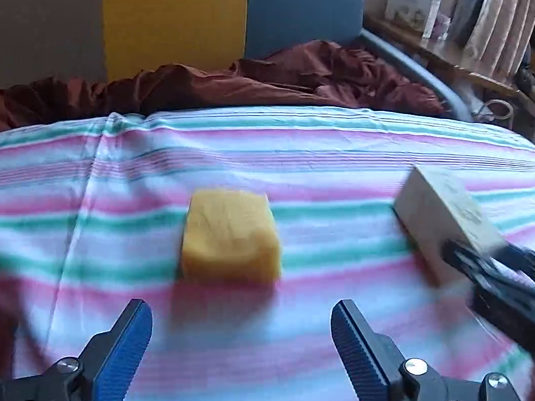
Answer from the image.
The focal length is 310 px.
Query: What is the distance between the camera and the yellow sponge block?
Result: 173 millimeters
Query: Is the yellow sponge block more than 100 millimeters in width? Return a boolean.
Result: false
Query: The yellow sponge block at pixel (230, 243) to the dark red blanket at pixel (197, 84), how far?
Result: 246 millimeters
